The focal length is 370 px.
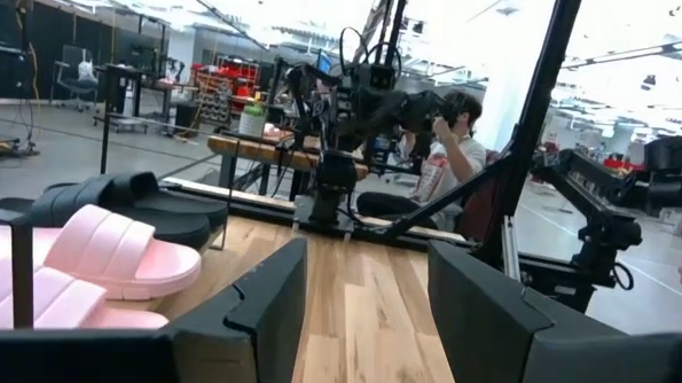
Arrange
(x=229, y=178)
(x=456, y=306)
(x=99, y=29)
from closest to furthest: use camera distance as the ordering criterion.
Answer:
(x=456, y=306) → (x=229, y=178) → (x=99, y=29)

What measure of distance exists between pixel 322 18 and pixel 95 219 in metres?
4.913

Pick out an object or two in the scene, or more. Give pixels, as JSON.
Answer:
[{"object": "person", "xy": [457, 145]}]

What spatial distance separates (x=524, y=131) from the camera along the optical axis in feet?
2.374

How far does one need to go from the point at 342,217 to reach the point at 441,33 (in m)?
4.520

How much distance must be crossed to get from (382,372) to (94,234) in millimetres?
316

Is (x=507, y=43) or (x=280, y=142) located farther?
(x=507, y=43)

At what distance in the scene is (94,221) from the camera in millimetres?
353

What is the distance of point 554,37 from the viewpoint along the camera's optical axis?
689mm

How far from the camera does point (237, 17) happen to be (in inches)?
189.03

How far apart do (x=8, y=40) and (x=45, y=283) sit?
4674 millimetres

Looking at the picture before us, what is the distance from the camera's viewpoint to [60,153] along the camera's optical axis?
393.6 cm

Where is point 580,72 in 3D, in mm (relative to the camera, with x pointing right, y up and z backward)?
(2901, 1435, -4473)

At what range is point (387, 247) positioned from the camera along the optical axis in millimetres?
775

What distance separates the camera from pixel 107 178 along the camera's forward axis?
0.480 meters

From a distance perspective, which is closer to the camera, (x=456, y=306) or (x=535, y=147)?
(x=456, y=306)

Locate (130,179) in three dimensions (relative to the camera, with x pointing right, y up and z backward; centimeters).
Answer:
(-29.2, 1.7, -51.1)

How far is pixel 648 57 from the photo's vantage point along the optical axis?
4213 millimetres
